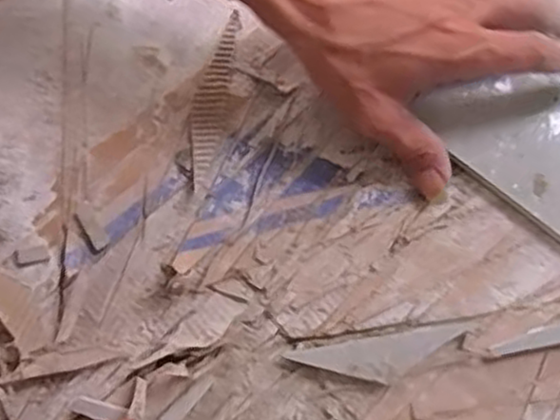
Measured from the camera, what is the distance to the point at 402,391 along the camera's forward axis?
40.2 centimetres

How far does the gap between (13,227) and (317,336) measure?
0.185 m

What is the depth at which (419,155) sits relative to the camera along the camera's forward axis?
418 millimetres

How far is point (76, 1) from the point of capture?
463 millimetres

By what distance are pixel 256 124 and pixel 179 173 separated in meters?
0.056

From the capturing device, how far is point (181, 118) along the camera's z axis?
0.444m

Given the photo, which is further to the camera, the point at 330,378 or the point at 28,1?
the point at 28,1

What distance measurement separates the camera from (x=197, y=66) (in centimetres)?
45.9

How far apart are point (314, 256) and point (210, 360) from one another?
0.084 meters

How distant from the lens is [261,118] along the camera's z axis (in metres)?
0.448

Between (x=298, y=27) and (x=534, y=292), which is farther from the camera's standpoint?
(x=534, y=292)

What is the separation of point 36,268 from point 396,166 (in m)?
0.219

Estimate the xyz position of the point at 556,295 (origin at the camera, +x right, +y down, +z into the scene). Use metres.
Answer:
(0.158, 0.049, 0.424)

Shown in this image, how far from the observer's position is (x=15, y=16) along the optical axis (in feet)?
1.505

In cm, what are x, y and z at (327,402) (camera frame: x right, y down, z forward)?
(2.6, 10.6, 40.5)

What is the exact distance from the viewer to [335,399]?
0.405 m

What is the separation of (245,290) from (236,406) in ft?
0.210

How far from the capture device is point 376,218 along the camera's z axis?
1.421 feet

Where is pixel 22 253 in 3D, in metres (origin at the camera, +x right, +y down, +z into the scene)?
(-0.148, 0.025, 0.416)

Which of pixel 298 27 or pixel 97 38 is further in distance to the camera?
pixel 97 38

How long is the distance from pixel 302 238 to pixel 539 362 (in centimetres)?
14.9
